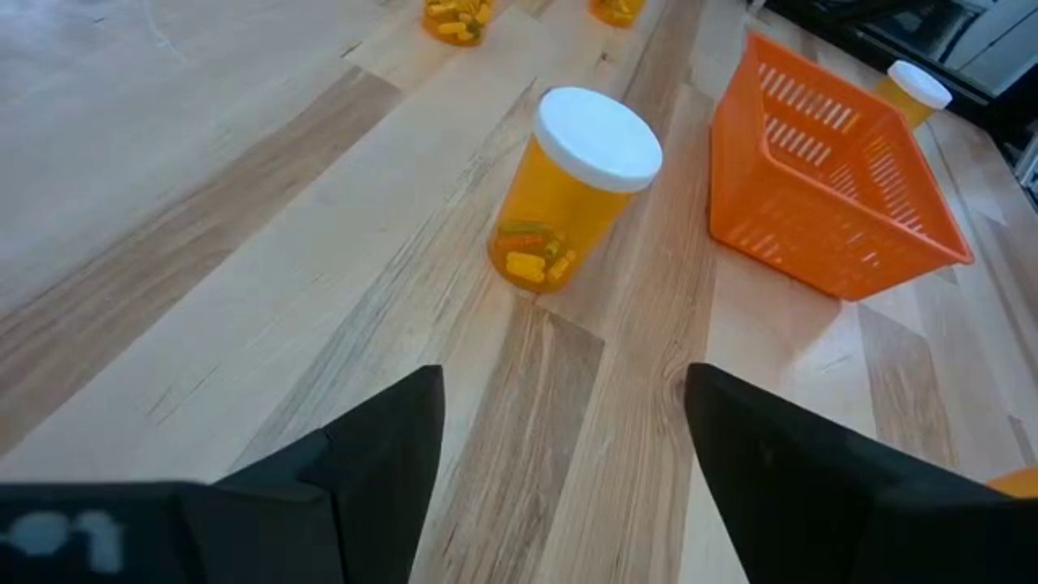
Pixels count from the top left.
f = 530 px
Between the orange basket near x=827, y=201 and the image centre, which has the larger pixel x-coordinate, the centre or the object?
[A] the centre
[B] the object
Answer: [B]
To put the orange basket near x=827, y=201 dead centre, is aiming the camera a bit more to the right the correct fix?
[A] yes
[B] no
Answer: [A]
